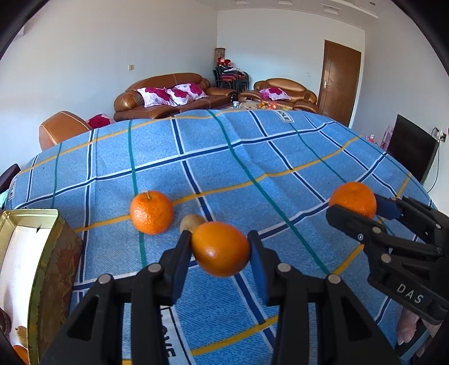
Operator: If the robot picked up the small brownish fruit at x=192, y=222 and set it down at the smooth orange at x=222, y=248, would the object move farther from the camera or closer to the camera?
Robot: closer
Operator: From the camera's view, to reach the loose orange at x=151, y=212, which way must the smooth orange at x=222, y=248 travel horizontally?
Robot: left
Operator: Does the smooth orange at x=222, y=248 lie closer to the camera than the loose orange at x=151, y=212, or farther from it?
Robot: closer
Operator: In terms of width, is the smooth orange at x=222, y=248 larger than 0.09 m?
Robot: No.
